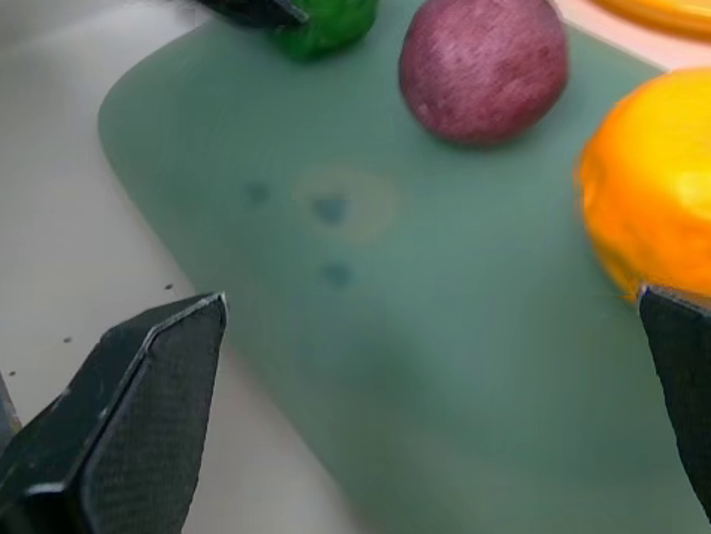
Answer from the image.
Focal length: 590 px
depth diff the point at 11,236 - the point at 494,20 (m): 0.042
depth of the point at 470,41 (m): 0.196
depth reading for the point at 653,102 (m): 0.158
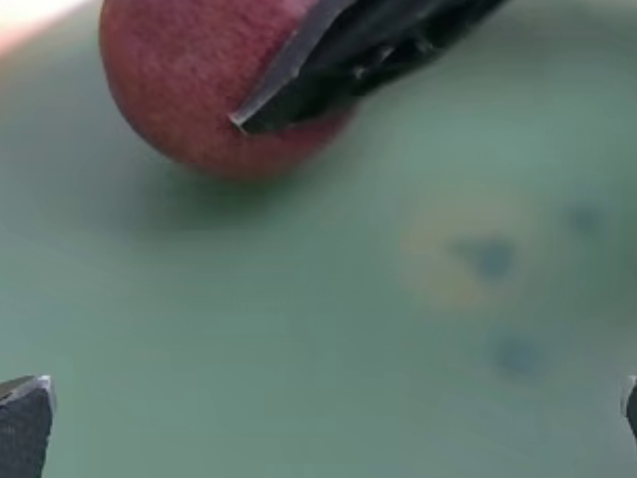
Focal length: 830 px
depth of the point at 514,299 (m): 0.195
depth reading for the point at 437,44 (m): 0.181
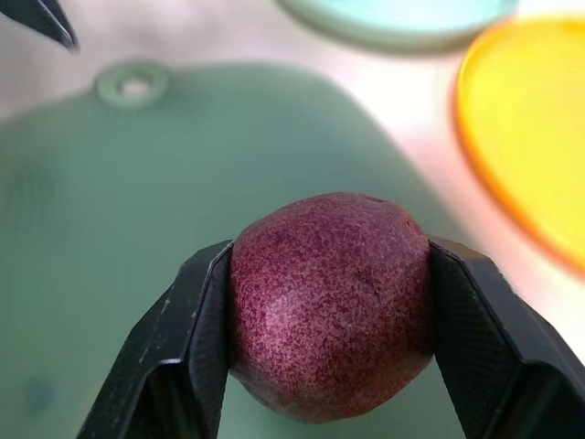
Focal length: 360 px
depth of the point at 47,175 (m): 0.158
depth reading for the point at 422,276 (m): 0.082
